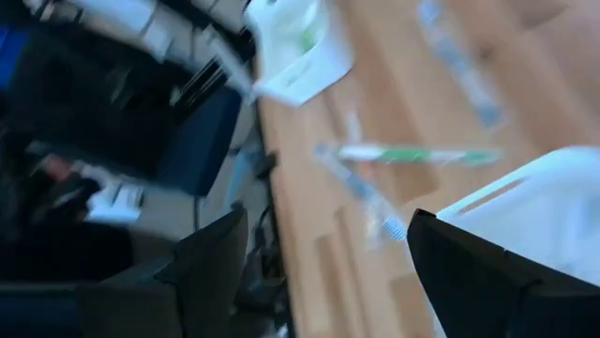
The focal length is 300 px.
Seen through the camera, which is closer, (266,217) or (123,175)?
(266,217)

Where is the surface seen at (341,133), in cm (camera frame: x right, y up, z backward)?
(5.7, 5.2, -42.4)

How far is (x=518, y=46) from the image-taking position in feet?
0.995

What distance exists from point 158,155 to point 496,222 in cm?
144.8

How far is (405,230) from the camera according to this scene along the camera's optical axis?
0.331m

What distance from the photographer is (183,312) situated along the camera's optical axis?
0.201 ft

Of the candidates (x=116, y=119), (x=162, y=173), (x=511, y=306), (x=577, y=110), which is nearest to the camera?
(x=511, y=306)

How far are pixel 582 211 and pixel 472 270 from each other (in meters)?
0.252

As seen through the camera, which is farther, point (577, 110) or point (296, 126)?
point (296, 126)

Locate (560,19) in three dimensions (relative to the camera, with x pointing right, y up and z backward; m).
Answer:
(0.246, 0.143, -0.286)

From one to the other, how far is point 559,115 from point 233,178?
5.872ft

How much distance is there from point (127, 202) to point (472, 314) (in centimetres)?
292.0

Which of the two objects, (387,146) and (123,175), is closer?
(387,146)

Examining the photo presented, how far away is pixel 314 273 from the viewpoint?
15.68 inches

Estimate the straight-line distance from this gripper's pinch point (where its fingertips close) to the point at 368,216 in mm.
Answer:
267

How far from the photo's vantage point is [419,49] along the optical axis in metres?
0.376

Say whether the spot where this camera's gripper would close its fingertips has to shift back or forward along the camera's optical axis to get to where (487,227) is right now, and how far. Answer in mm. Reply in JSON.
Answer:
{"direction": "forward", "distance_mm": 169}

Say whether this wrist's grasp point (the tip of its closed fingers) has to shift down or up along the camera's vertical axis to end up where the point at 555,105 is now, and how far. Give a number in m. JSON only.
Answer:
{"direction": "up", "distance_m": 0.077}

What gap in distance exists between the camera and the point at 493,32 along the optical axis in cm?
32.3

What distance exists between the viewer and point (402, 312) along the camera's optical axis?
0.315m

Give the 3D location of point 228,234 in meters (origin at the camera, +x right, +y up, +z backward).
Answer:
(-0.020, -0.018, -0.085)

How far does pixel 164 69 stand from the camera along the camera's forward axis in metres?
1.390

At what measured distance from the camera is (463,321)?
7.6cm

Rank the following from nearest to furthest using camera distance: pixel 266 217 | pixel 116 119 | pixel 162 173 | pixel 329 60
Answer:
pixel 329 60 < pixel 266 217 < pixel 116 119 < pixel 162 173

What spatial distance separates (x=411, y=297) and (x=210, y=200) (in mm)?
1893

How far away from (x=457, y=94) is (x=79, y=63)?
4.517ft

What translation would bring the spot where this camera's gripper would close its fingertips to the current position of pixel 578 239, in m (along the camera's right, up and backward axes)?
(0.211, -0.036, -0.131)
